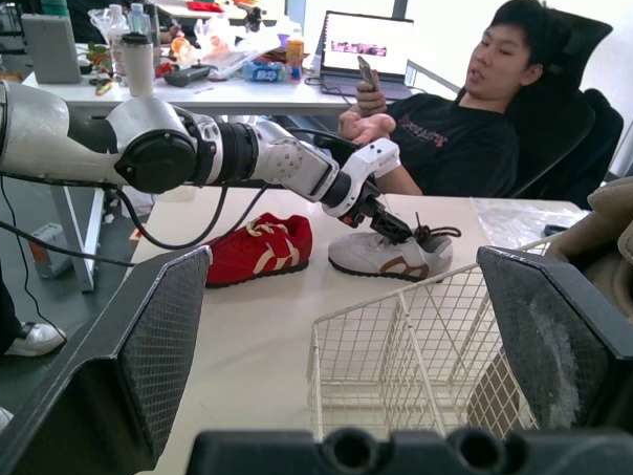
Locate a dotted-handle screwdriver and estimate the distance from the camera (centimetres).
I can't find the dotted-handle screwdriver in this picture.

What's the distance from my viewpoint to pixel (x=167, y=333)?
The camera is 7.6 cm from pixel (x=167, y=333).

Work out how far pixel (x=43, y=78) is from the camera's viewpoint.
112.7 cm, roughly.

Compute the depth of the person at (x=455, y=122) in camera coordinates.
Estimated at 99.6 cm.

